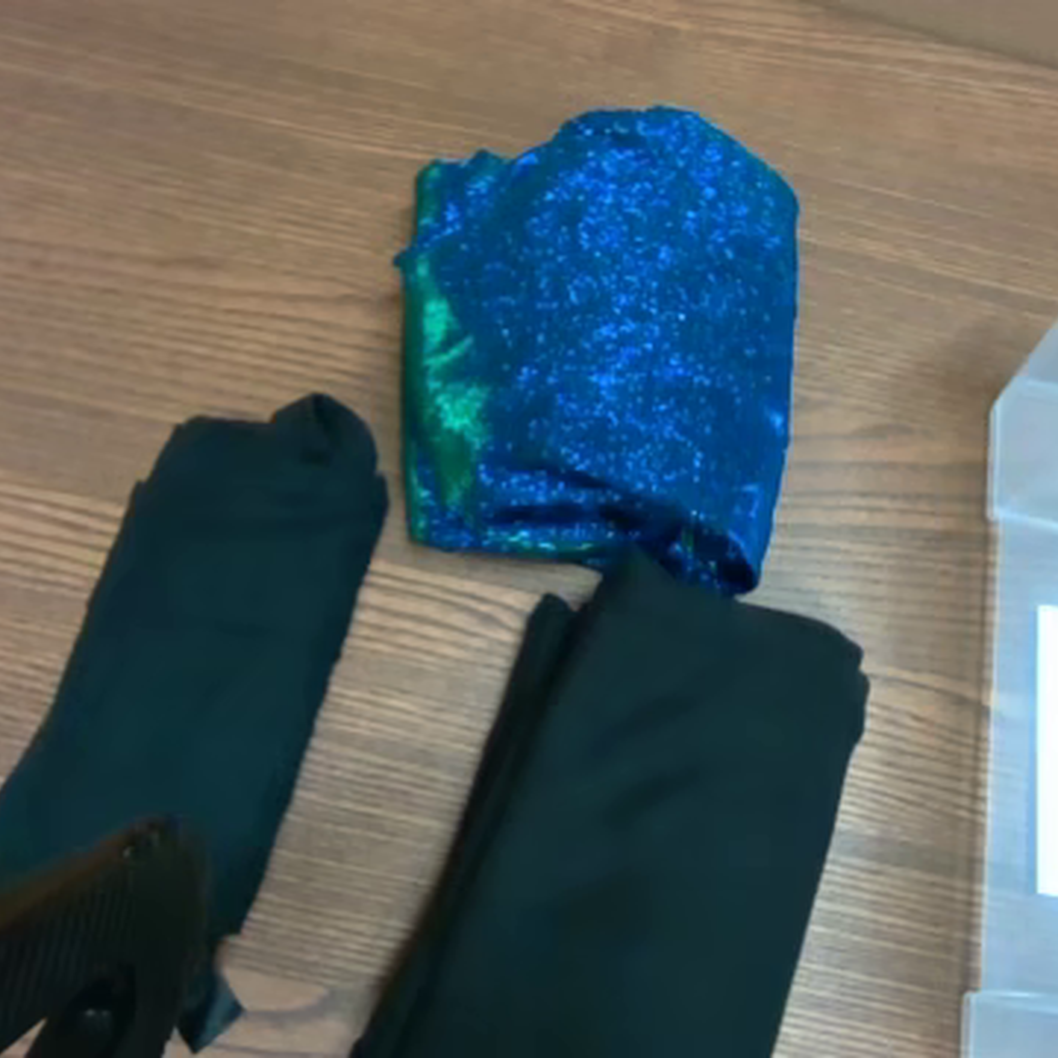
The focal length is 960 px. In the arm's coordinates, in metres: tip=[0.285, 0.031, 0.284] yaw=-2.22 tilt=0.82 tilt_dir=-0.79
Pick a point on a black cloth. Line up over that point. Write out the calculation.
Black cloth: pixel (609, 930)
Going straight down, the gripper lands at: (537, 879)
Gap right in the image ≈ 0.024 m
Gap up in the image ≈ -0.015 m
Image right, in the arm's axes = (cos(yaw), sin(yaw)) = (cos(-2.22), sin(-2.22)) = (-0.605, -0.797)
Image up, in the arm's axes = (-sin(yaw), cos(yaw)) = (0.797, -0.605)
Move = gap right * image right + gap up * image up = 0.024 * (-0.605, -0.797) + (-0.015) * (0.797, -0.605) = (-0.026, -0.010) m
Target = tip + move = (0.285, 0.031) + (-0.026, -0.010) = (0.259, 0.021) m
Distance to move = sqrt((-0.026)^2 + (-0.010)^2) = 0.028 m
Lined up to begin with (within 0.02 m)? 0.028 >= 0.02, so no
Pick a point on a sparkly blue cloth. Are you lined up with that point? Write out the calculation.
Sparkly blue cloth: pixel (598, 265)
Going straight down, the gripper lands at: (537, 879)
Gap right in the image ≈ 0.009 m
Gap up in the image ≈ 0.229 m
Image right, in the arm's axes = (cos(yaw), sin(yaw)) = (cos(-2.22), sin(-2.22)) = (-0.605, -0.797)
Image up, in the arm's axes = (-sin(yaw), cos(yaw)) = (0.797, -0.605)
Move = gap right * image right + gap up * image up = 0.009 * (-0.605, -0.797) + 0.229 * (0.797, -0.605) = (0.177, -0.146) m
Target = tip + move = (0.285, 0.031) + (0.177, -0.146) = (0.462, -0.115) m
Distance to move = sqrt(0.177^2 + (-0.146)^2) = 0.229 m
Lined up (within 0.02 m)? 0.229 >= 0.02, so no
